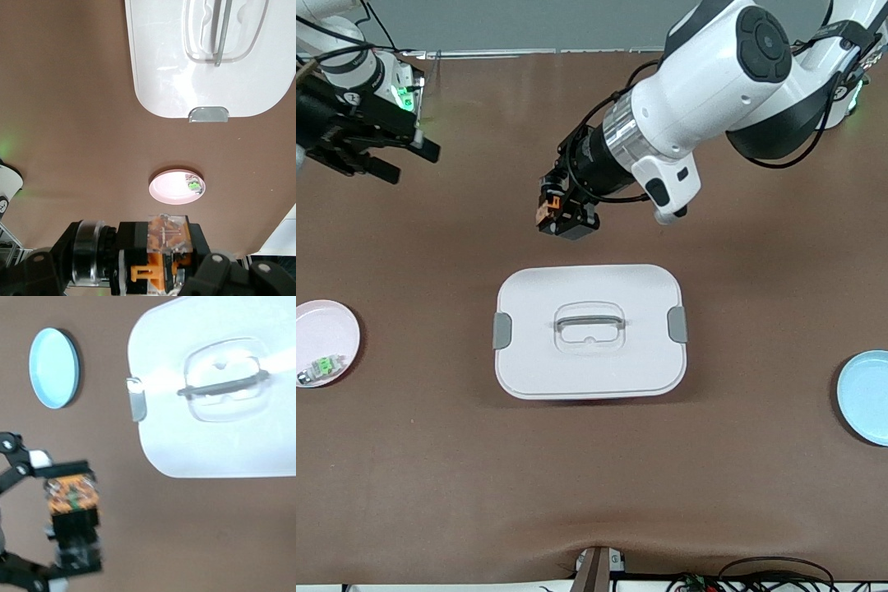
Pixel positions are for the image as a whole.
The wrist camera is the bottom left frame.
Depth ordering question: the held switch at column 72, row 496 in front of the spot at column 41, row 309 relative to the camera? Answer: yep
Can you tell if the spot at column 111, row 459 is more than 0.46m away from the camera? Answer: yep
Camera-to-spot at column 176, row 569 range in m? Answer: 0.834
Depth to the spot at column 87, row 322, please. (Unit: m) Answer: 0.915
